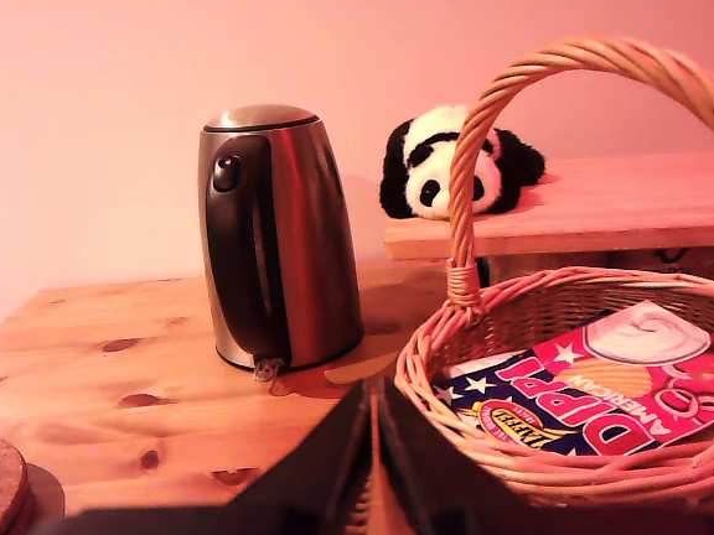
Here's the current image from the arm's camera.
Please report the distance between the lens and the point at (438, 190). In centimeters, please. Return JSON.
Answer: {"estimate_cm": 45.2}
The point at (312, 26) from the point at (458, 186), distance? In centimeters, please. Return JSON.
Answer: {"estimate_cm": 44.4}
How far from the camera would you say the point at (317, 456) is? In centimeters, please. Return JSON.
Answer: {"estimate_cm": 9.3}
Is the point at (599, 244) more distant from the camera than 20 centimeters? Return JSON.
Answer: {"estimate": true}
